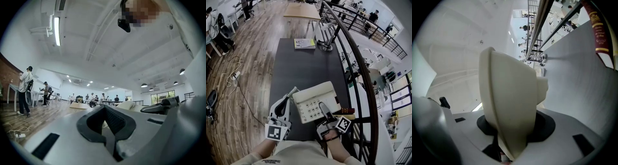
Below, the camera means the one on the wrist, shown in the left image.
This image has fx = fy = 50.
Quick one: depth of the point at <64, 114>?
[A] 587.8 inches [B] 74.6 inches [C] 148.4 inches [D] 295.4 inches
B
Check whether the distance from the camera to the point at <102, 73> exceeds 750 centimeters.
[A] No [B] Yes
A
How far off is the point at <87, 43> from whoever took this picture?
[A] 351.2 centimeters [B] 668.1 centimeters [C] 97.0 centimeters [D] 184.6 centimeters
D
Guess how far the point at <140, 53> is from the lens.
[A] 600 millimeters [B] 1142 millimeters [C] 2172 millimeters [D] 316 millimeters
C
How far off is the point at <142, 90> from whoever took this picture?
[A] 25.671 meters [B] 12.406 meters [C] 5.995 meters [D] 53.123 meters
C
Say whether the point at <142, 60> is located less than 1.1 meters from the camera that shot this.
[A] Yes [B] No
B
